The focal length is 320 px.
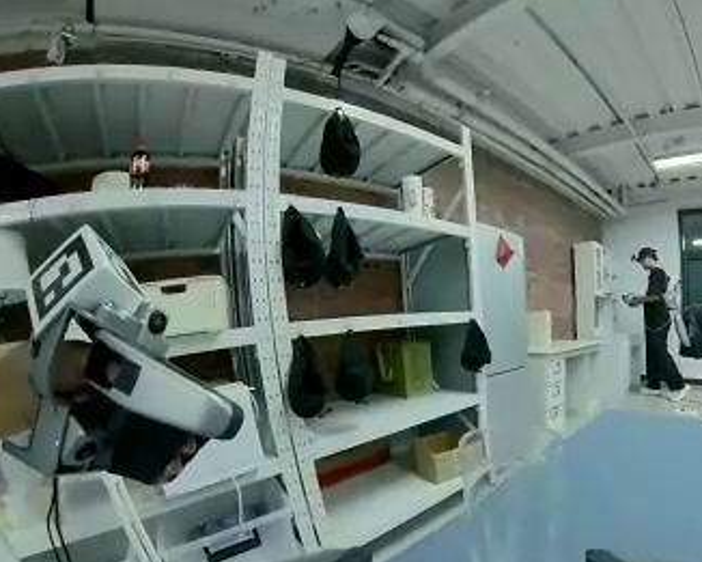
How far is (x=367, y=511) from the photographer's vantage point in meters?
1.26

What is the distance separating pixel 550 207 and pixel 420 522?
3.38 metres

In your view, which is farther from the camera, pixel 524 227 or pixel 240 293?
pixel 524 227

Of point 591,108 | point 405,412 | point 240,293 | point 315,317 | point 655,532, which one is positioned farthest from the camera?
point 591,108

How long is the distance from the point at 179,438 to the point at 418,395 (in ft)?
5.04

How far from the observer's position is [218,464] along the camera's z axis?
856 millimetres

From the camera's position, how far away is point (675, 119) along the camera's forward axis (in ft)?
6.42

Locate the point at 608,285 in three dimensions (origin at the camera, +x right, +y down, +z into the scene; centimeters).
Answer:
(306.1, -14.1, 320.4)

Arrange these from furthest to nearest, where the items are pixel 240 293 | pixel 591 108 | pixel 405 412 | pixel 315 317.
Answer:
pixel 591 108 → pixel 315 317 → pixel 240 293 → pixel 405 412

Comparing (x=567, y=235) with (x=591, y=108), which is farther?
(x=567, y=235)

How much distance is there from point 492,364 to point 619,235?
395.8cm

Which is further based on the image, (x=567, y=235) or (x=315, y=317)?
(x=567, y=235)

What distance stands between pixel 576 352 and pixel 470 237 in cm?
157.7

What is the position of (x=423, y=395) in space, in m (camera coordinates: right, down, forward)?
(0.355, 0.587, 1.601)

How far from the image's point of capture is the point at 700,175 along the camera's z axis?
2.72 metres

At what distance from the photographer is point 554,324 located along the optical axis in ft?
9.97

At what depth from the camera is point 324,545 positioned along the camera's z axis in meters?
0.97

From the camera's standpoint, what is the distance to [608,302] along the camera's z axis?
323.0 cm

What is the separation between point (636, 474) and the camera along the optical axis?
0.776ft

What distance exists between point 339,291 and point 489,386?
1004 mm

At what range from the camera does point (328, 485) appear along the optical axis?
154.9 centimetres

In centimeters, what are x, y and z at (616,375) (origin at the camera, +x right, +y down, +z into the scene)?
(274.7, 86.2, 253.2)

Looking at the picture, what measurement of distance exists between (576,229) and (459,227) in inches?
117.87
